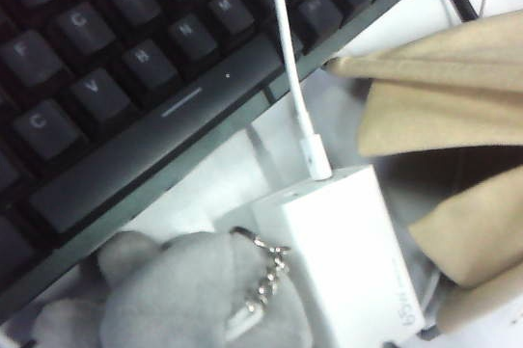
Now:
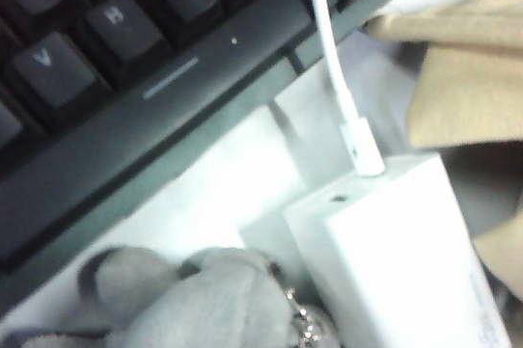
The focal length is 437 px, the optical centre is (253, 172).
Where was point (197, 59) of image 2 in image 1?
[200, 88]
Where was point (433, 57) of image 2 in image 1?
[376, 89]
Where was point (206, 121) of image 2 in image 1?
[205, 136]
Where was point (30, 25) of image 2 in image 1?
[81, 62]
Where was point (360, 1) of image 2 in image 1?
[320, 47]
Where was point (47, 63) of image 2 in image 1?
[95, 89]
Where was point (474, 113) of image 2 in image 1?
[403, 130]
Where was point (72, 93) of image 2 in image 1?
[113, 111]
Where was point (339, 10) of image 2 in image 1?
[304, 54]
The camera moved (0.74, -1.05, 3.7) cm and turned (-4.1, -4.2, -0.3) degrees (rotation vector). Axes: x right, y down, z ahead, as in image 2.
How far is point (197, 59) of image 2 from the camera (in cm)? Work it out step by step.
In image 1: (200, 88)
Lens distortion: small
With the camera's turn undone = (200, 88) rotated by (4.1, 4.2, 0.3) degrees = (232, 55)
Parallax in x = 232 - 197 = 35 px
Pixels from centre = 232 - 253 = -21 px
Depth = (focal length × move right - pixels from centre × move ahead) / parallax = (437 × 0.74 - (-21) × 3.7) / 35 = (323.38 - (-77.7)) / 35 = 401.08 / 35 = 11.5 cm
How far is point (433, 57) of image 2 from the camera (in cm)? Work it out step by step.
In image 1: (376, 89)
Lens distortion: small
With the camera's turn undone = (376, 89) rotated by (4.1, 4.2, 0.3) degrees = (414, 54)
Parallax in x = 414 - 433 = -19 px
Pixels from centre = 414 - 253 = 161 px
Depth = (focal length × move right - pixels from centre × move ahead) / parallax = (437 × 0.74 - 161 × 3.7) / (-19) = (323.38 - 595.7) / (-19) = -272.32 / (-19) = 14.3 cm
